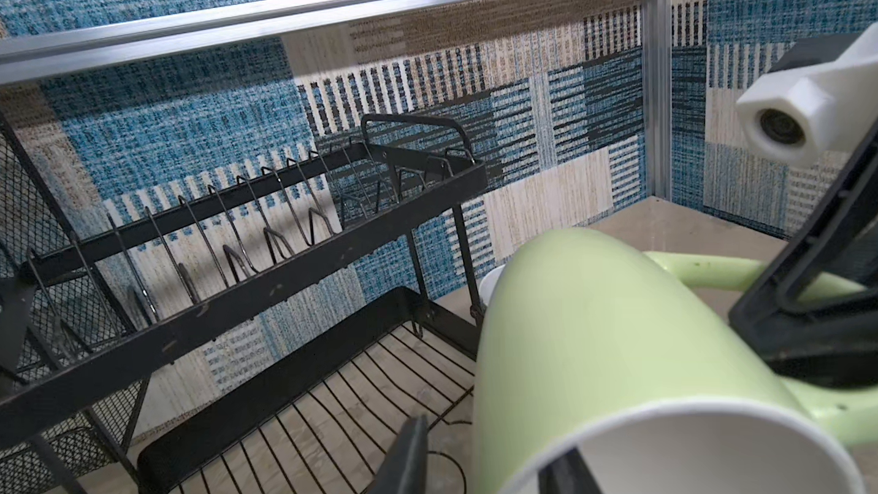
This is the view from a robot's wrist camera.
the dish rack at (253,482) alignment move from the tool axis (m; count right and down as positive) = (-0.212, 0.296)
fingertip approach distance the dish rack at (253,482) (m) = 0.167
